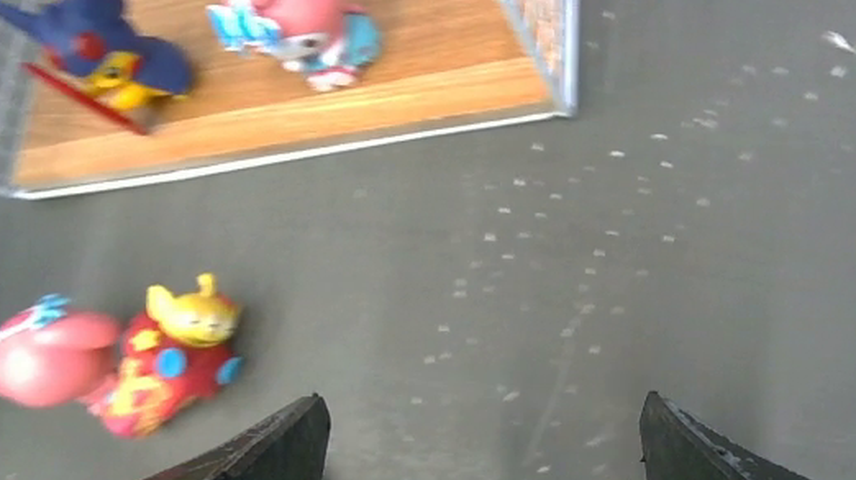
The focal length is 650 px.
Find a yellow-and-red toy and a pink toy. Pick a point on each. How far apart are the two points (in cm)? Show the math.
Yellow-and-red toy: at (177, 359), depth ≈ 23.9 cm
Pink toy: at (50, 354), depth ≈ 24.4 cm
Offset across the image ≈ 5.3 cm
Depth offset = 24.4 - 23.9 = 0.5 cm
Total distance = √(offset across the image² + depth offset²) = √(5.3² + 0.5²) = 5.3 cm
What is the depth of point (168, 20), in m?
0.317
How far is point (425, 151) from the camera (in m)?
0.263
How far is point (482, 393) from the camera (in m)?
0.231
